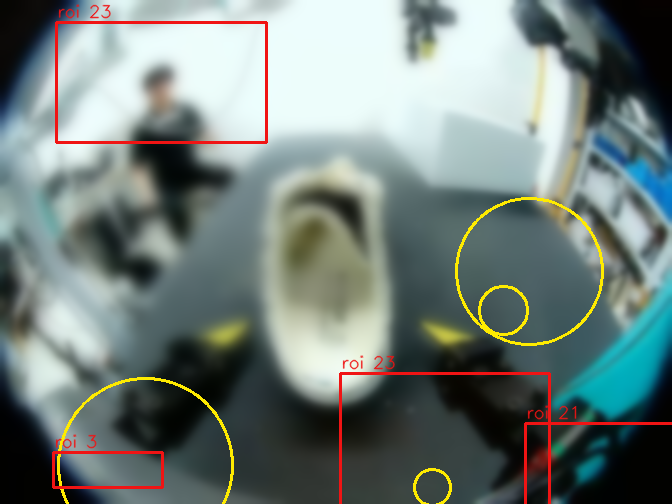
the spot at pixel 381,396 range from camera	5.1 in.
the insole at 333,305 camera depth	6.2 in.
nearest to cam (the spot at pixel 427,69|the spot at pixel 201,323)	The spot at pixel 201,323.
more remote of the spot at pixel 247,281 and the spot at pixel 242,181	The spot at pixel 242,181.
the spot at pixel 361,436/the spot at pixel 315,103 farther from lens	The spot at pixel 315,103.
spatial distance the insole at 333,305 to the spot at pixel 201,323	5.1 in.
